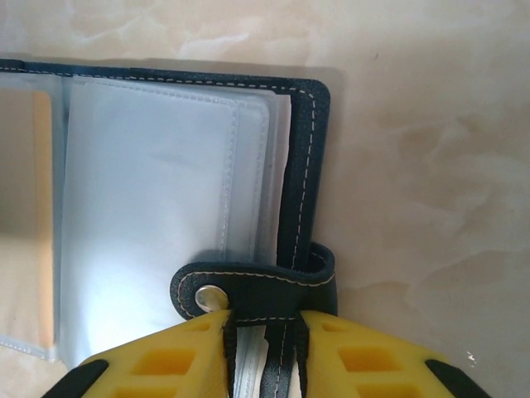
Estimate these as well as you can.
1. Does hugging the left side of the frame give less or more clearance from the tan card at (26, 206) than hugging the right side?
less
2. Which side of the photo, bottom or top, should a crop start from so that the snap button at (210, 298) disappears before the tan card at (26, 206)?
bottom
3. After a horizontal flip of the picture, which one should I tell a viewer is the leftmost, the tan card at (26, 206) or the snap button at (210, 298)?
the snap button
